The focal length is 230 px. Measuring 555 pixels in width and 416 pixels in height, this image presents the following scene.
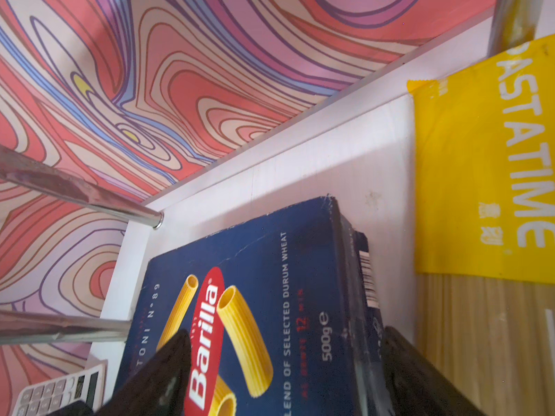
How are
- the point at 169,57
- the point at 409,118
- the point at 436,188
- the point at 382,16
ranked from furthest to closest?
1. the point at 169,57
2. the point at 382,16
3. the point at 409,118
4. the point at 436,188

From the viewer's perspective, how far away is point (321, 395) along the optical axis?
100 millimetres

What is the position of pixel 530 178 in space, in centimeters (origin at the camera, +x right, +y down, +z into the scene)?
(13.0, -1.4, 11.7)

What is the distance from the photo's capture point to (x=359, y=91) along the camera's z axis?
1.135 feet

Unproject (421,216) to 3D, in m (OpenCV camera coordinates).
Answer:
(0.094, 0.005, 0.150)

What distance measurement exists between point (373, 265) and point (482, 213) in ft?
0.244

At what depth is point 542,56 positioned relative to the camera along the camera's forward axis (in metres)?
0.133

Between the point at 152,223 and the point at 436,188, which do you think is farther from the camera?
the point at 152,223

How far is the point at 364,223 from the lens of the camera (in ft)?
0.628

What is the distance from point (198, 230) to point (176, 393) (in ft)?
0.839

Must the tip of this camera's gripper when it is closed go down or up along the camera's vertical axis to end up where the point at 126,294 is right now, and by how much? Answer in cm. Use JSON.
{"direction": "down", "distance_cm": 12.6}

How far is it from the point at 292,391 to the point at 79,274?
69.4cm

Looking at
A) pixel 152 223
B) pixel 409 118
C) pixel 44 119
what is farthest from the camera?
pixel 44 119

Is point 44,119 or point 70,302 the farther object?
point 70,302

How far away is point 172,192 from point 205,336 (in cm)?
48.4

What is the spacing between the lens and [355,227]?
0.637ft

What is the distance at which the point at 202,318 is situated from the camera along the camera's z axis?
162mm

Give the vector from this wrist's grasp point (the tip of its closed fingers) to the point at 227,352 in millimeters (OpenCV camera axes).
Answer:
(-30, 29, 43)

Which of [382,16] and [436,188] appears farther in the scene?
[382,16]

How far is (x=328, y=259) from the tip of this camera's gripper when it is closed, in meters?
0.044

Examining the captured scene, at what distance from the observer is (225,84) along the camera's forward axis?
1.264ft

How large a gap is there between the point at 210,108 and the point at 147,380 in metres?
0.424

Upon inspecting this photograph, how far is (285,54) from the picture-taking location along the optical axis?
1.125 ft

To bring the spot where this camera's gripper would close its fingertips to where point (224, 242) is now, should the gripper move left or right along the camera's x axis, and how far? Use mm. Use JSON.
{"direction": "left", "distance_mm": 40}

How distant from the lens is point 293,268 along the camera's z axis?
0.432ft

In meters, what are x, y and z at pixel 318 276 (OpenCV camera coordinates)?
(0.021, 0.033, 0.121)

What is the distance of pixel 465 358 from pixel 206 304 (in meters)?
0.151
